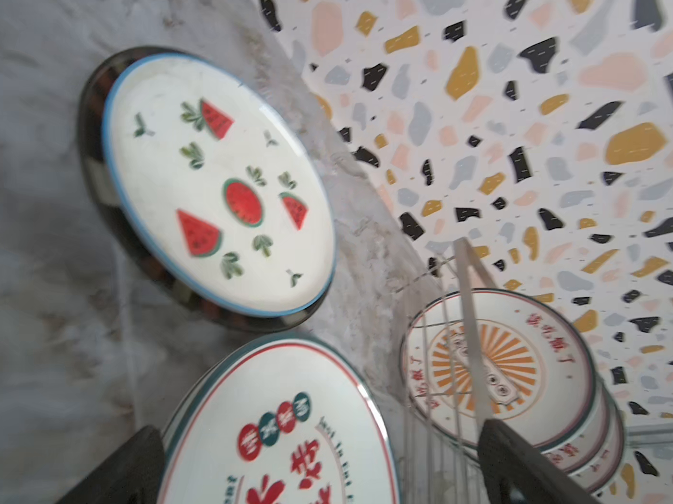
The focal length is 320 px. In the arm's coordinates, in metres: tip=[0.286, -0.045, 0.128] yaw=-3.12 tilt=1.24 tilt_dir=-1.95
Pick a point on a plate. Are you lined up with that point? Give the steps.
Plate: pixel (279, 455)
Going straight down, the gripper lands at: (132, 468)
Error right in the picture: about 0.079 m
Error up in the picture: about 0.008 m
Picture right, in the arm's axes = (cos(yaw), sin(yaw)) = (cos(-3.12), sin(-3.12)) = (-1.000, -0.022)
Picture up, in the arm's axes = (-sin(yaw), cos(yaw)) = (0.022, -1.000)
Move = error right * picture right + error up * picture up = 0.079 * (-1.000, -0.022) + 0.008 * (0.022, -1.000) = (-0.079, -0.010) m
Target = tip + move = (0.286, -0.045) + (-0.079, -0.010) = (0.207, -0.055) m
Length of the move = sqrt((-0.079)^2 + (-0.010)^2) = 0.080 m
Lined up (within 0.02 m)? 0.080 >= 0.02, so no
